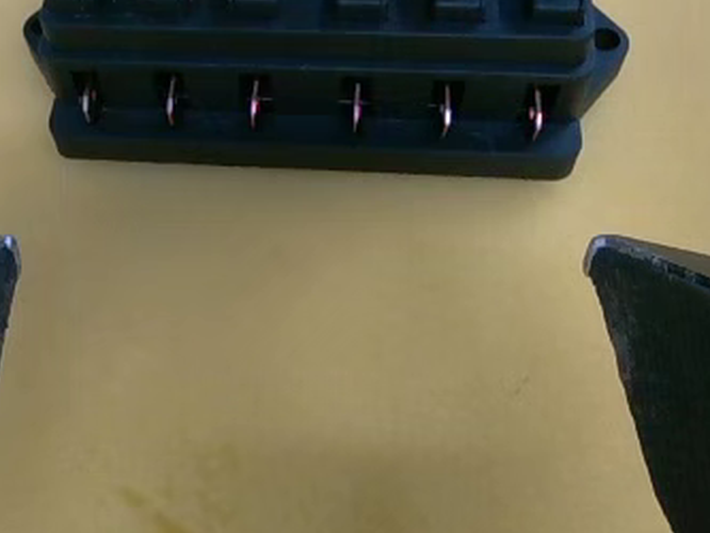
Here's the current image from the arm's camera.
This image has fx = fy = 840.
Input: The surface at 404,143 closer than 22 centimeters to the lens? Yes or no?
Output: Yes.
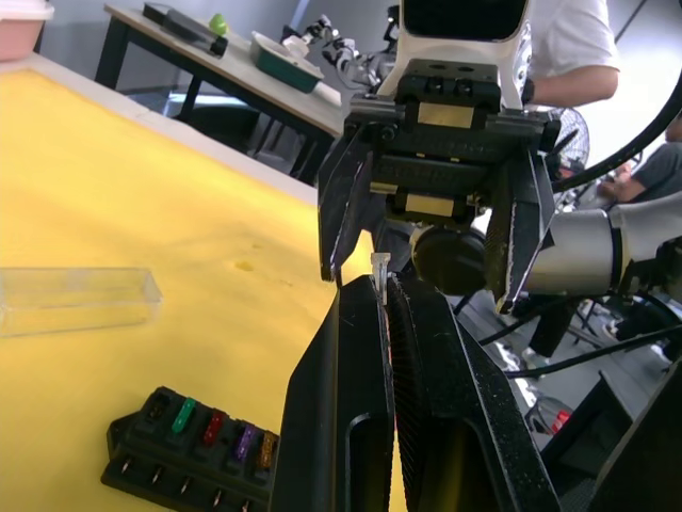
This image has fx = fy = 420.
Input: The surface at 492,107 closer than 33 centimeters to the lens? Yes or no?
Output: Yes.
